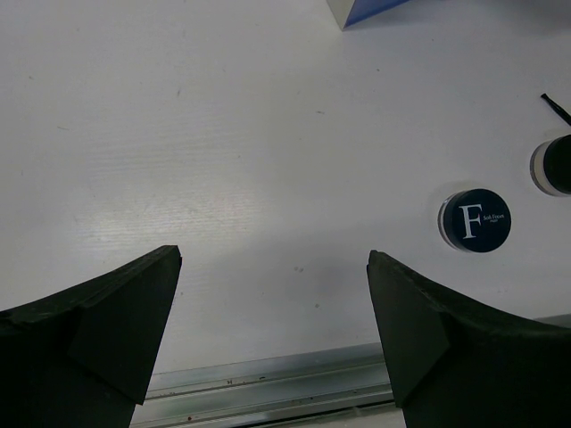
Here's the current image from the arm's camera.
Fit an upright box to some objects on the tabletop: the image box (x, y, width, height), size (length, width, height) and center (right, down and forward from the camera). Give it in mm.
small round jar: [438, 189, 73, 64], [67, 62, 26], [187, 8, 353] mm

